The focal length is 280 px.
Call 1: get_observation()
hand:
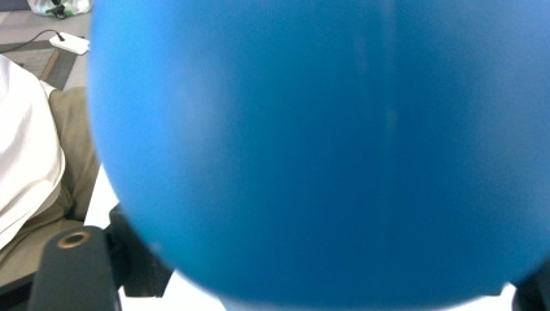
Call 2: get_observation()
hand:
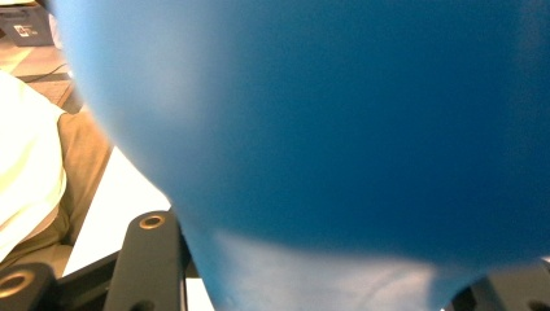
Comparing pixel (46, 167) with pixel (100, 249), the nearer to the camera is pixel (100, 249).
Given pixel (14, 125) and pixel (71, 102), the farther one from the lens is pixel (71, 102).
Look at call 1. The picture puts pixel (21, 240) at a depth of 28.9 centimeters.
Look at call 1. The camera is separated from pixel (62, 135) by 34.7 centimeters.
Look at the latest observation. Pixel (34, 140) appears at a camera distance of 32.5 centimeters.
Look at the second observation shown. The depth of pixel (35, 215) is 29.0 centimeters.
